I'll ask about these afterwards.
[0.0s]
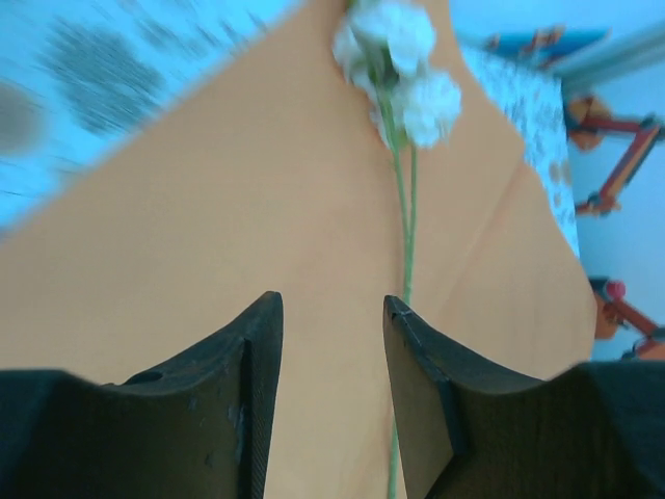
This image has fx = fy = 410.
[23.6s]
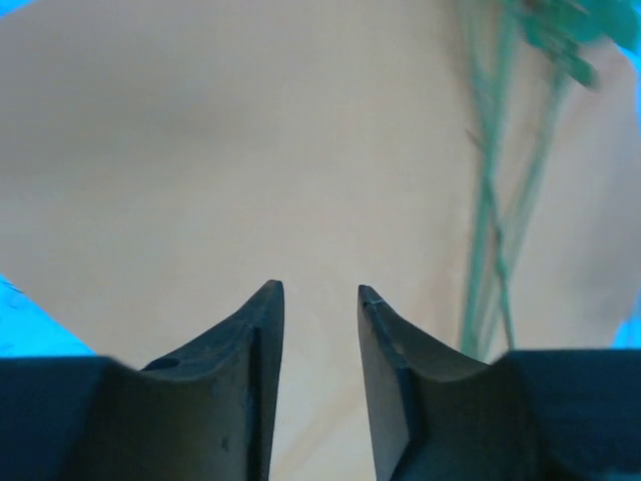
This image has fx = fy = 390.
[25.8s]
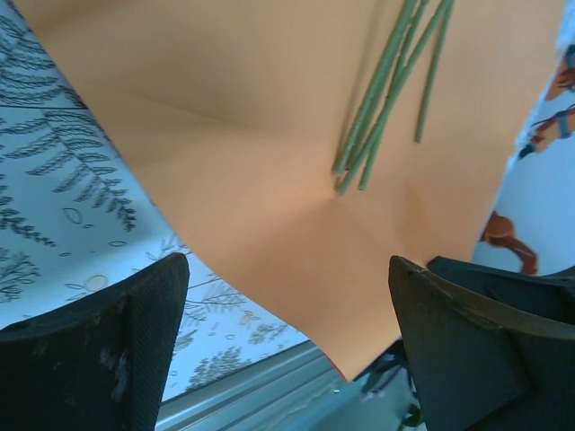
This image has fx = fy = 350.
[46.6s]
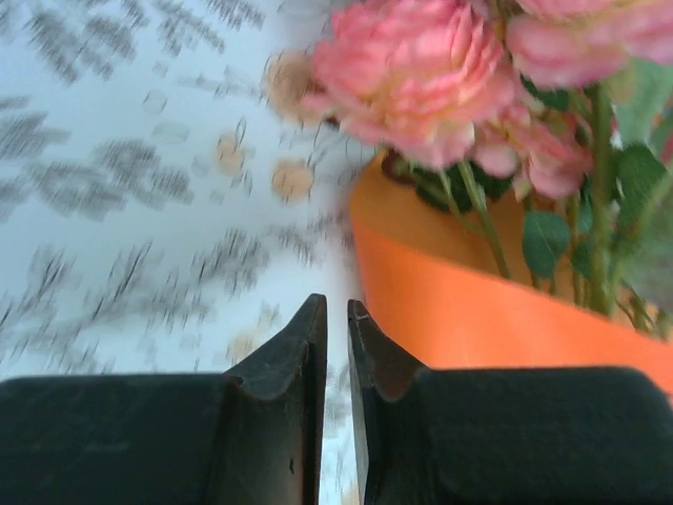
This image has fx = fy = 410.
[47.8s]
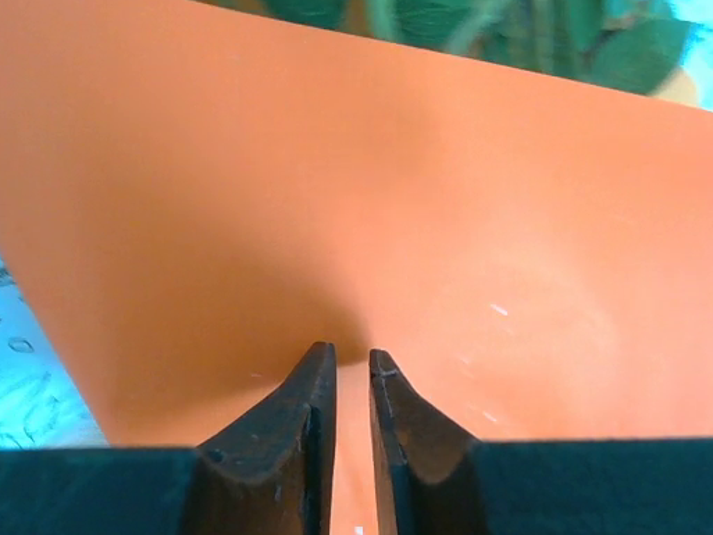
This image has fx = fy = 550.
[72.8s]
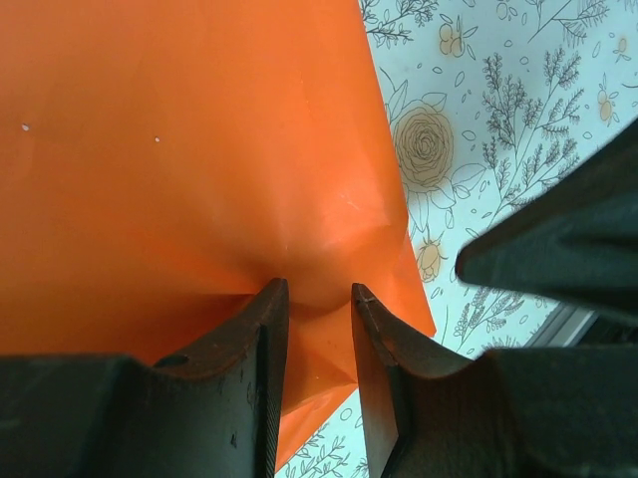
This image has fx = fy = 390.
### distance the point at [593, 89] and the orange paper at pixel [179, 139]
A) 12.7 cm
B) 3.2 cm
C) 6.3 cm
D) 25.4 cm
D)

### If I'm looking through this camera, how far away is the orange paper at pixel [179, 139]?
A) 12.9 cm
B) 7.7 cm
A)

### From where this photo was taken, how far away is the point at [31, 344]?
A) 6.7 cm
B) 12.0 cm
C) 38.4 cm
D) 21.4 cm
B)

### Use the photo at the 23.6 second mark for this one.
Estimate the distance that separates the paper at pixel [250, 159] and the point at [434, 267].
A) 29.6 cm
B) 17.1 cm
B)

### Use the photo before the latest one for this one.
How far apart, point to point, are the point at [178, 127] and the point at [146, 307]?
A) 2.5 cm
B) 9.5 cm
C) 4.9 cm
C)

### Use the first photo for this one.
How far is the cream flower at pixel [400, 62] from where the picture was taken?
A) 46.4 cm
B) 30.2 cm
B)

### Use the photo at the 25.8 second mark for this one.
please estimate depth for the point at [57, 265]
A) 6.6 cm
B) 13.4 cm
B)

